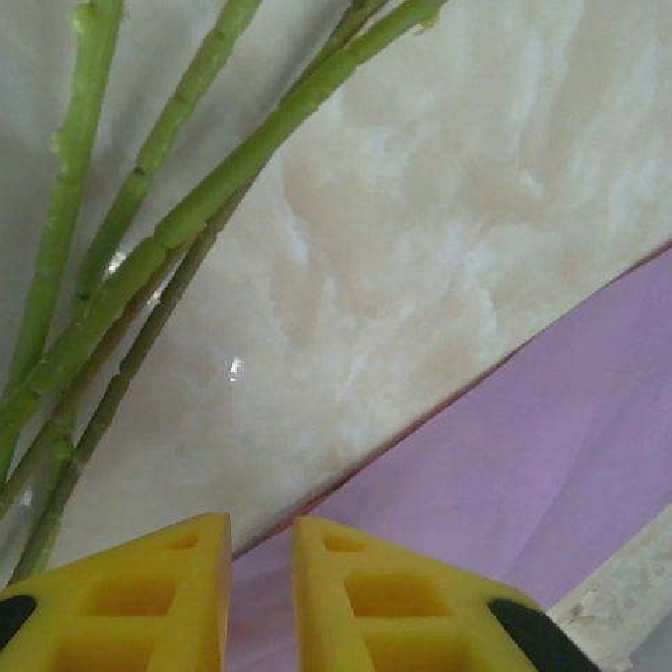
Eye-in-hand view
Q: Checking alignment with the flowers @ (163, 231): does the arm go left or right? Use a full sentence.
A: For alignment with the flowers @ (163, 231), the direction of travel is left.
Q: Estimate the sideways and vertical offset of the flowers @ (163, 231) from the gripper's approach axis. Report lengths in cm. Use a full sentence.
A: Move the gripper 1.8 centimeters to the left and 4.6 centimeters up.
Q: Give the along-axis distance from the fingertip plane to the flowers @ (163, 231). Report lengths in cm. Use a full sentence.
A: Depth-wise, along the approach, the flowers @ (163, 231) lies in front of the fingers by 2.9 centimeters.
